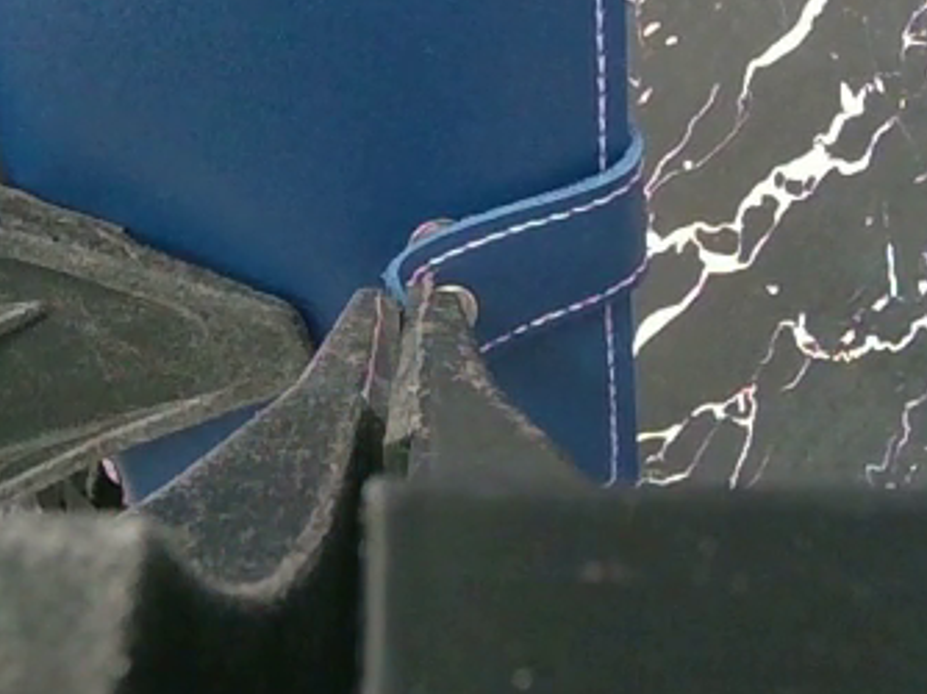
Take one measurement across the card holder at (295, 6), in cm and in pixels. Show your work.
Actual size ≈ 7.8 cm
Edge pixels: (4, 166), (630, 127)
Size in the image = sqrt((630 - 4)^2 + (166 - 127)^2) = 627 px
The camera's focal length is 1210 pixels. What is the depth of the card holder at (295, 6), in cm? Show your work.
Depth = focal length * actual size / size in the image = 1210 * 7.8 / 627 = 15.1 cm
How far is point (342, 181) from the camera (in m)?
0.153
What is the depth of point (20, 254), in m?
0.145
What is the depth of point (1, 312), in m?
0.149
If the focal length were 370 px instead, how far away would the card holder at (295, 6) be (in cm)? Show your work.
Depth = focal length * actual size / size in the image = 370 * 7.8 / 627 = 4.6 cm
